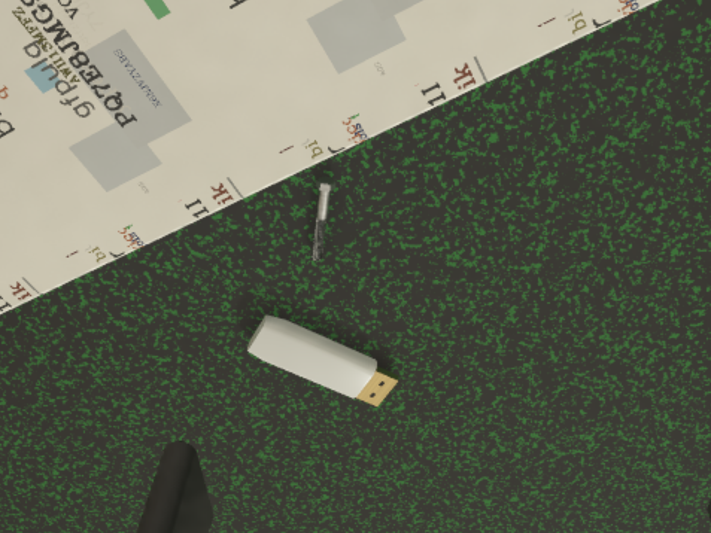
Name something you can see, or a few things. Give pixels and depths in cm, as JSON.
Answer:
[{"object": "bolt", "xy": [322, 213], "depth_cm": 21.3}, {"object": "plug", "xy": [321, 361], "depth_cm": 24.1}]

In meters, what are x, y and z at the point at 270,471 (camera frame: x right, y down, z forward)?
(-0.032, 0.078, 0.284)

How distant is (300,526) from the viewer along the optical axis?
0.303m

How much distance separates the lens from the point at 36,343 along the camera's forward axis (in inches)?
9.96

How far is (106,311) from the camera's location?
24.4 cm

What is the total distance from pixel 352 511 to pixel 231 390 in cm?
7.7

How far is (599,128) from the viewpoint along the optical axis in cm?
19.6

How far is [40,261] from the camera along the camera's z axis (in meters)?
0.192

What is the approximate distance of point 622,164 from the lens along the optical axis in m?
0.202

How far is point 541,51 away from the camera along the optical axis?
0.500 ft

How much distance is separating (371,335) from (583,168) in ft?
0.282

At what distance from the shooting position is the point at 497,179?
0.207 meters

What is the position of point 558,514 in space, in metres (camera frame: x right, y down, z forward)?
(0.081, 0.099, 0.290)

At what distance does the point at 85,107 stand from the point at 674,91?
14.3 cm

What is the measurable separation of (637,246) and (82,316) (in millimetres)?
174
